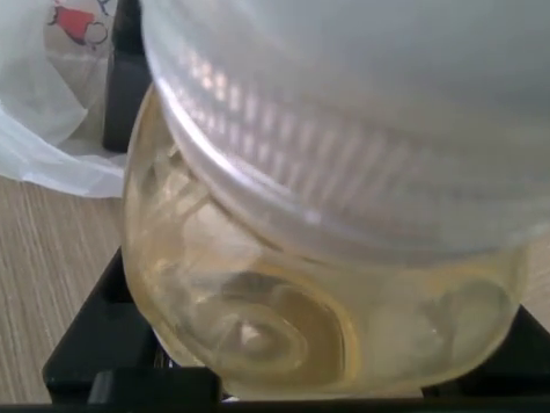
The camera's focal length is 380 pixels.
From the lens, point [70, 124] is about 286 mm away.
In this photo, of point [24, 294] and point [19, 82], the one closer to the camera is point [24, 294].
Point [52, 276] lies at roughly 224 mm from the camera.
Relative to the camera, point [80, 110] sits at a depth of 296 mm.
